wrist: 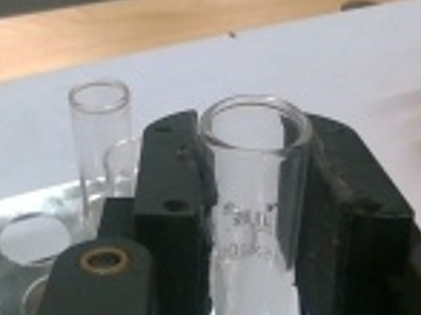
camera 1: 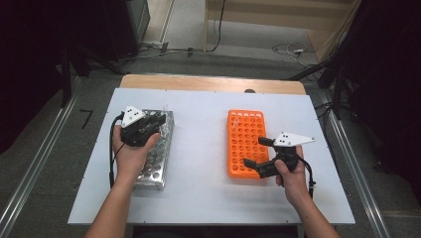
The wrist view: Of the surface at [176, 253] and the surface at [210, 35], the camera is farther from the surface at [210, 35].
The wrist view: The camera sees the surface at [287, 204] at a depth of 9.5 centimetres.
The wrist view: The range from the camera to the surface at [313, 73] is 38.4 centimetres.
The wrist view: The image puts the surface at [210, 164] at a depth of 9.4 centimetres.
